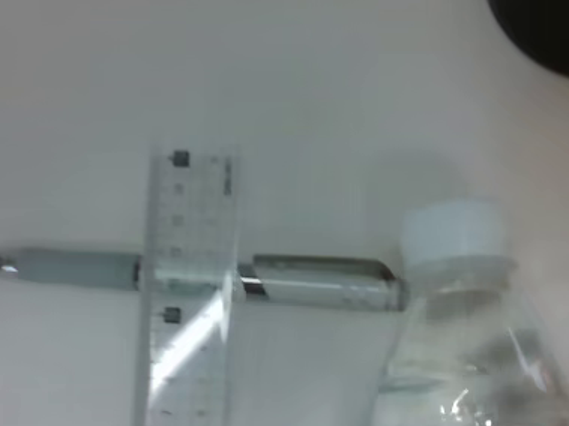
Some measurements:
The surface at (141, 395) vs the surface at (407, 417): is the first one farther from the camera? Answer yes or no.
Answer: yes
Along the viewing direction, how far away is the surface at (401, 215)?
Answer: 292 millimetres
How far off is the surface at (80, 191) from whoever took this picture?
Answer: 302 millimetres
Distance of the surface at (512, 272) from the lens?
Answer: 282 millimetres
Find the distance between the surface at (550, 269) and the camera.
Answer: 284 millimetres
